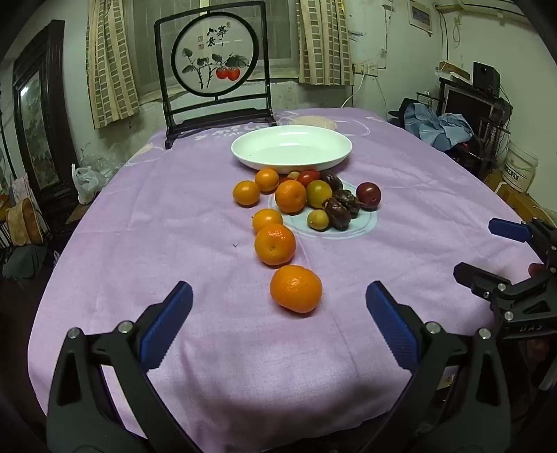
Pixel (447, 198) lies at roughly 302 mm from the camera.
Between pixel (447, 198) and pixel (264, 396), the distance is 408 mm.
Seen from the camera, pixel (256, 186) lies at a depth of 311 mm.
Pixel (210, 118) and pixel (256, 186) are 473 mm apart.
